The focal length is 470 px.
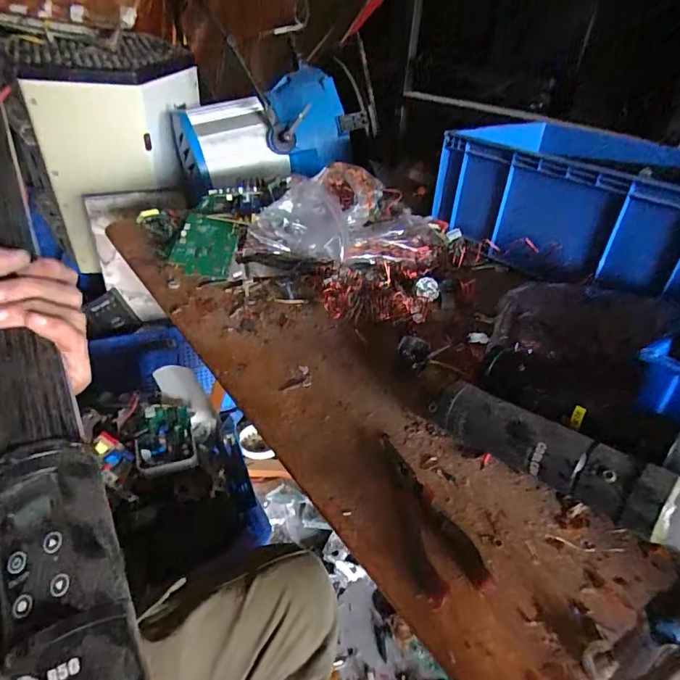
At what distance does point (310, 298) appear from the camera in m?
0.68

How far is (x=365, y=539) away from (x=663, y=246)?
22.84 inches

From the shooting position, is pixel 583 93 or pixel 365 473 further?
pixel 583 93

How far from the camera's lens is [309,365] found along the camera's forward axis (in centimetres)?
55.9

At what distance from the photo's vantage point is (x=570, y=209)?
701 millimetres

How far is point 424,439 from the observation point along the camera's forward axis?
18.44 inches

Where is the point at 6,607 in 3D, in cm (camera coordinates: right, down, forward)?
(-14.5, 11.7, 20.4)

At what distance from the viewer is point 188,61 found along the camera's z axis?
1513mm

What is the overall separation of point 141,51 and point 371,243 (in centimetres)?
114.0

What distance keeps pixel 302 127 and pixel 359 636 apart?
3.940 feet

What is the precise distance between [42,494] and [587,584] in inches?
14.64

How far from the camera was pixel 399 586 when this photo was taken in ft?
1.15

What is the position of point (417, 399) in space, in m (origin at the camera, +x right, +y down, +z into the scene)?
(0.085, 0.065, 0.512)

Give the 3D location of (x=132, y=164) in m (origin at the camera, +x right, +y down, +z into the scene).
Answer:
(-0.599, -0.507, 1.347)

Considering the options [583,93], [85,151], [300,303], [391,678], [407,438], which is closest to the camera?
[407,438]

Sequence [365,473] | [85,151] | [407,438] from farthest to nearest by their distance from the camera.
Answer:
[85,151] → [407,438] → [365,473]

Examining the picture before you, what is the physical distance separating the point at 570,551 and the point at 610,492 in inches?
2.37

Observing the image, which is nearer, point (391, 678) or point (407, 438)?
point (407, 438)

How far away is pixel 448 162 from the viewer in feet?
2.70

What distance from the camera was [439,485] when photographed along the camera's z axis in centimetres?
42.5

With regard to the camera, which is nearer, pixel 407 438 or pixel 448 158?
pixel 407 438

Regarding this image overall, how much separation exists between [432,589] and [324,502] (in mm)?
114

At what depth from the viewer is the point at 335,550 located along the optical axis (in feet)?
3.66
